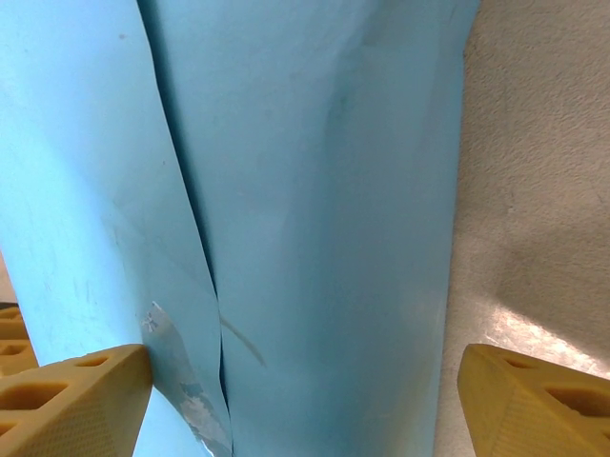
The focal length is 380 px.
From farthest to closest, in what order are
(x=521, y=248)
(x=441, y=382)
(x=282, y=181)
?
(x=441, y=382), (x=521, y=248), (x=282, y=181)

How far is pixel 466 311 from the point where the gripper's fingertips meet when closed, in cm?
5.2

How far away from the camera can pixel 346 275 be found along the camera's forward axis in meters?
0.078

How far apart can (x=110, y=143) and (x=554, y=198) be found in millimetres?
106

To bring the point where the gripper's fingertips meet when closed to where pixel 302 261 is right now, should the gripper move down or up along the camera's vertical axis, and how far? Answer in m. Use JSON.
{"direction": "up", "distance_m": 0.027}

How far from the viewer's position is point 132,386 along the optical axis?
0.282 feet

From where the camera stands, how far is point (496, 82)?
9.0 centimetres

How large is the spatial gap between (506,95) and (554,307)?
5.5 cm

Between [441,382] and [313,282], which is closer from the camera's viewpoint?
[313,282]

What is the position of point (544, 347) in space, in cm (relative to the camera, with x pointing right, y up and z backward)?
(6.6, -3.3, -10.1)

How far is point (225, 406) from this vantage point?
0.303ft

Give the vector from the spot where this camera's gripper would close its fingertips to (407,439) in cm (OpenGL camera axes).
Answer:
(2.8, -2.5, -0.9)

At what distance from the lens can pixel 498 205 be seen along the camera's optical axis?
97mm

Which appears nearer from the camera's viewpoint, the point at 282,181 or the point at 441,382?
the point at 282,181

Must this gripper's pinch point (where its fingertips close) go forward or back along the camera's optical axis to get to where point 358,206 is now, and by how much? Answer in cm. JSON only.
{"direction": "back", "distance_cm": 1.8}

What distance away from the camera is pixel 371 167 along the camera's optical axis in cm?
7.5

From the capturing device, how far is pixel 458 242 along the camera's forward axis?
0.107 meters

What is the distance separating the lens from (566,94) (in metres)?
0.082

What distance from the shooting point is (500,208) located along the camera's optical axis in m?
0.097

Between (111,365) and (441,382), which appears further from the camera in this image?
(441,382)

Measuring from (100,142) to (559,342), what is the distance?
0.126 meters

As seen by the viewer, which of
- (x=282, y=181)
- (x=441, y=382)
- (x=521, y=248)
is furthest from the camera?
(x=441, y=382)

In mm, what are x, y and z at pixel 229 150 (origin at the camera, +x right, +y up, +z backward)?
(-15, 15, -75)

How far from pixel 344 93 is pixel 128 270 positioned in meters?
0.068

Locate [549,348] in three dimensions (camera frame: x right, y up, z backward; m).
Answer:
(0.066, -0.033, -0.100)

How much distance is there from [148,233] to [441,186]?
0.072 metres

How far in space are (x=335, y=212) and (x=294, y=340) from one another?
2.9cm
